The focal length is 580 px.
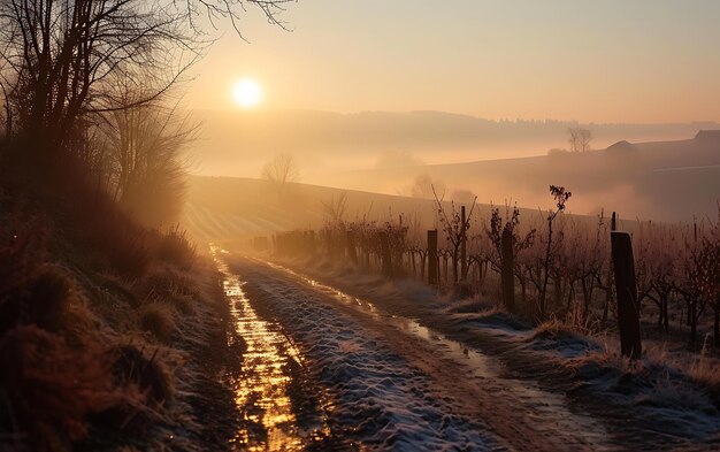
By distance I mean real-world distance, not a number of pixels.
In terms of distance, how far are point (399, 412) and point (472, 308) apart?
317 inches

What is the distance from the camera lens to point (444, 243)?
36.6m

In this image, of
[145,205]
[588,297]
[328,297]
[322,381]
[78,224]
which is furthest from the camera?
[145,205]

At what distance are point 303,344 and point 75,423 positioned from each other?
253 inches

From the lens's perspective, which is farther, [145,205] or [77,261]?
[145,205]

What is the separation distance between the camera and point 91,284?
8570mm

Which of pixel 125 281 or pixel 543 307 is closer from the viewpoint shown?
pixel 125 281

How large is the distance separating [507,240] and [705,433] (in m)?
9.29

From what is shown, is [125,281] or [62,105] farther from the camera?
[62,105]

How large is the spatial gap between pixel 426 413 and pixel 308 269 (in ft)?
79.7

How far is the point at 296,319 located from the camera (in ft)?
41.2

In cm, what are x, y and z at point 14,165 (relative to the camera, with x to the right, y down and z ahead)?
(-719, -127, 1210)

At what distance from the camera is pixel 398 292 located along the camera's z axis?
59.1 feet

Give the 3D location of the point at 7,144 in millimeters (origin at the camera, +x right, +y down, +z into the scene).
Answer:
(-7901, -1830, 13031)

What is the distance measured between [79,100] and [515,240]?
13.5m

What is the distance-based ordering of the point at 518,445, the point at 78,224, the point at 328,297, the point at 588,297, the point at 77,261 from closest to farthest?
1. the point at 518,445
2. the point at 77,261
3. the point at 78,224
4. the point at 328,297
5. the point at 588,297

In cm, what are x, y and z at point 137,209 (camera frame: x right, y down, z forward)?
(-1104, -80, 2884)

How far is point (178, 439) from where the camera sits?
5102 millimetres

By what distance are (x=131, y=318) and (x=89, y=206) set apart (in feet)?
19.2

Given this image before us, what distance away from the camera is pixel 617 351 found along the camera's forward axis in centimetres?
830

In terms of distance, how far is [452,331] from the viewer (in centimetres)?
1171

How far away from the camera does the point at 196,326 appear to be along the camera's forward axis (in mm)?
10969

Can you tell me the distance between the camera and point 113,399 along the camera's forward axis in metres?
4.41
